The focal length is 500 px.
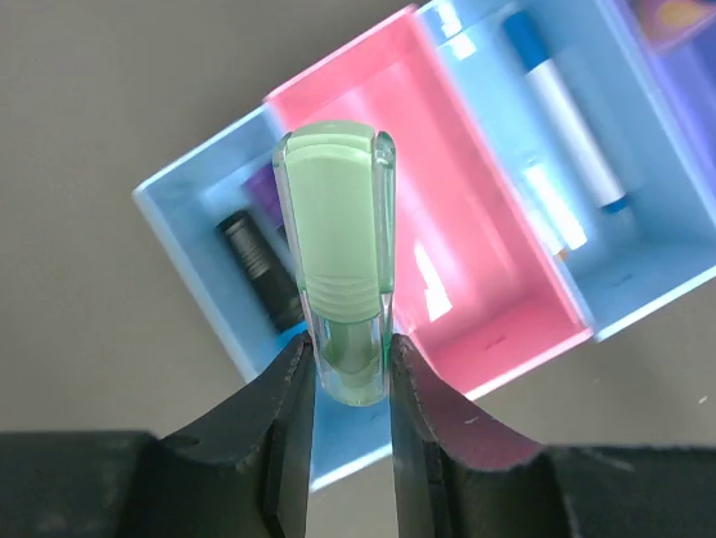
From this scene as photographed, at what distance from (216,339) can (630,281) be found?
0.236 meters

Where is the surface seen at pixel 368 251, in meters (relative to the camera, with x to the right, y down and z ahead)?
(0.002, -0.004, 0.119)

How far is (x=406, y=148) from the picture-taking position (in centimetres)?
29.2

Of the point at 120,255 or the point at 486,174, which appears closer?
the point at 486,174

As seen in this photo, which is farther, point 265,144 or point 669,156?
point 265,144

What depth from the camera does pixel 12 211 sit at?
11.94 inches

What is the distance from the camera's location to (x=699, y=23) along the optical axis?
0.231 metres

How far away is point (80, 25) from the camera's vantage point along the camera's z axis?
0.957 ft

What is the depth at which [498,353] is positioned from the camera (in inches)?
10.14

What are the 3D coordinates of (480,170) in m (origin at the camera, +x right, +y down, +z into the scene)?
(0.060, -0.048, 0.247)

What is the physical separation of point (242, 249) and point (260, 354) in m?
0.065

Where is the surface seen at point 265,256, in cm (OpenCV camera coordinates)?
(-5.3, -0.7, 28.8)

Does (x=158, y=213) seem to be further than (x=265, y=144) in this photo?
No

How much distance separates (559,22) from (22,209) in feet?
1.063

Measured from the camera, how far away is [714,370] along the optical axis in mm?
306

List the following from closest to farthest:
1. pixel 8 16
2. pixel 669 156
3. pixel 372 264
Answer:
pixel 372 264, pixel 669 156, pixel 8 16

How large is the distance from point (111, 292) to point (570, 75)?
296 mm

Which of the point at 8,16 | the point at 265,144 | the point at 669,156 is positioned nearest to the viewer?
the point at 669,156

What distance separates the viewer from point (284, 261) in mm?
293

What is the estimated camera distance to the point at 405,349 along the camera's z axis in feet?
0.419

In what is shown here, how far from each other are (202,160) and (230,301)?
0.074 metres

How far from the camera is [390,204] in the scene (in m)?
0.119

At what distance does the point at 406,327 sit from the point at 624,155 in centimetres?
15.1
